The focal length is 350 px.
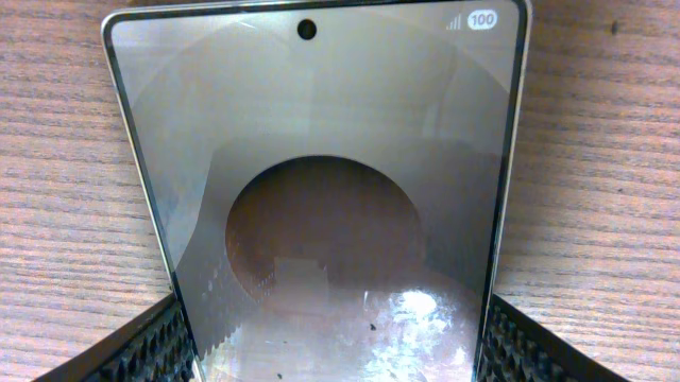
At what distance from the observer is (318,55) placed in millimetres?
67

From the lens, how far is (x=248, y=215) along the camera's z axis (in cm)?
8.1

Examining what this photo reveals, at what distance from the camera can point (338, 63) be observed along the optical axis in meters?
0.067

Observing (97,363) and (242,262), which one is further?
(242,262)

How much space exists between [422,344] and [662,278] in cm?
6.6

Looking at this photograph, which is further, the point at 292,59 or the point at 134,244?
the point at 134,244

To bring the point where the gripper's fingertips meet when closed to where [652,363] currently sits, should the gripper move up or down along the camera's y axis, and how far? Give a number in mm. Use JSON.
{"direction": "down", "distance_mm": 18}

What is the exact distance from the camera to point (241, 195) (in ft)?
0.259

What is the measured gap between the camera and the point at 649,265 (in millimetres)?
90

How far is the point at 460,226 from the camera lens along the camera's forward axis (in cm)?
8.1

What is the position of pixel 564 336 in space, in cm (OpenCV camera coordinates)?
(6.5, 4.2, 10.0)

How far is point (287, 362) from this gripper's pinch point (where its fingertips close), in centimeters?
2.1

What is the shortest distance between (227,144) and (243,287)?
37 mm

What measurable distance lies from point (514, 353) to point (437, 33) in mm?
74

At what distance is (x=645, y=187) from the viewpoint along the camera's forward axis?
82 mm

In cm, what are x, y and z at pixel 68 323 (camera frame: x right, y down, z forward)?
(-8.2, 3.9, 10.2)

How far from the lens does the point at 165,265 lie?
0.093 m

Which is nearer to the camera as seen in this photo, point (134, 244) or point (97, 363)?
point (97, 363)

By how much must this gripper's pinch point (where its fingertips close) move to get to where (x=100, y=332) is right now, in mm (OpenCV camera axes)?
(-72, 9, 8)

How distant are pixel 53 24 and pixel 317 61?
0.184 ft

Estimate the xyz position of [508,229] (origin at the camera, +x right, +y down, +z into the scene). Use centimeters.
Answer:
(4.2, 1.0, 8.7)

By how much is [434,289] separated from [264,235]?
0.145 ft

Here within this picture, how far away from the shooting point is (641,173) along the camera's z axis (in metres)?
0.080

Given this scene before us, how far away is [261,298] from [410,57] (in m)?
0.068

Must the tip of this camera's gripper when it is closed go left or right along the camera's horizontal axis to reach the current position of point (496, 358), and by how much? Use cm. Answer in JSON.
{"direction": "right", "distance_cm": 4.1}
